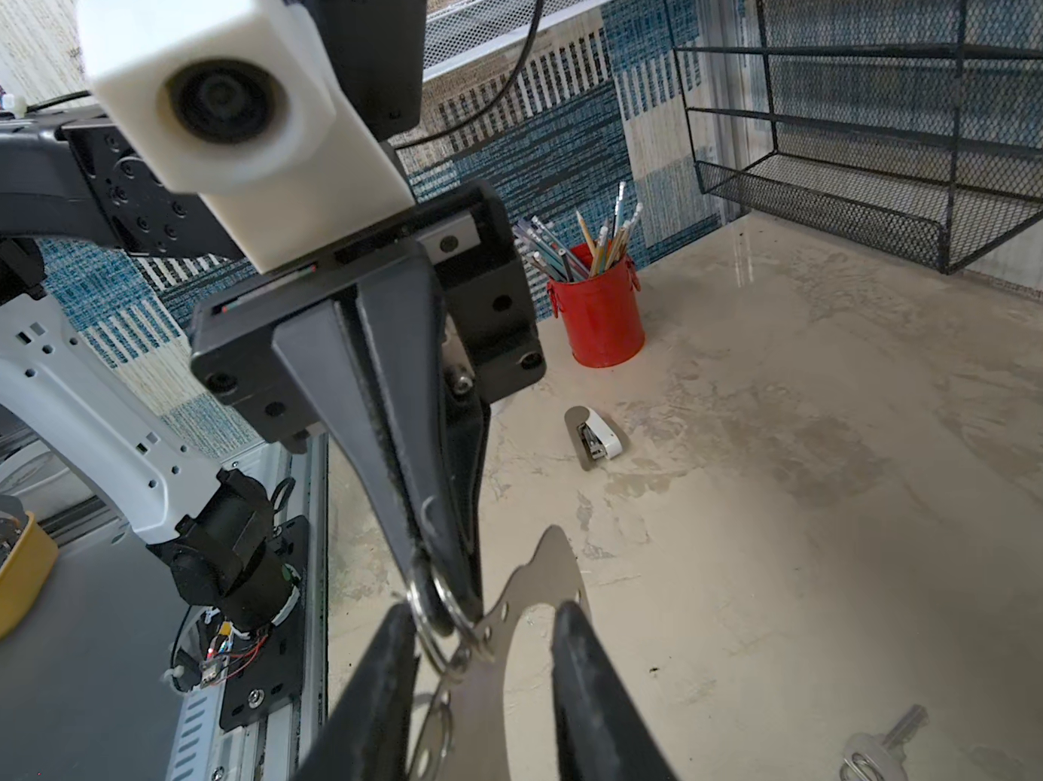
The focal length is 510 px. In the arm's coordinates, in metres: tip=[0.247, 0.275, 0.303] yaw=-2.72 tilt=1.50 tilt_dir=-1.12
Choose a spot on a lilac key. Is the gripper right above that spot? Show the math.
Lilac key: at (872, 752)
Where the gripper would land: below the picture
Gap right in the picture ≈ 0.119 m
Gap up in the picture ≈ 0.076 m
Picture right, in the arm's axes = (cos(yaw), sin(yaw)) = (cos(-2.72), sin(-2.72)) = (-0.912, -0.409)
Picture up, in the arm's axes = (-sin(yaw), cos(yaw)) = (0.409, -0.912)
Move = gap right × picture right + gap up × picture up = 0.119 × (-0.912, -0.409) + 0.076 × (0.409, -0.912) = (-0.077, -0.118) m
Target = tip + move = (0.247, 0.275) + (-0.077, -0.118) = (0.170, 0.157) m
Length of the move = √((-0.077)² + (-0.118)²) = 0.141 m
Lined up (within 0.02 m)? 0.141 ≥ 0.02, so no
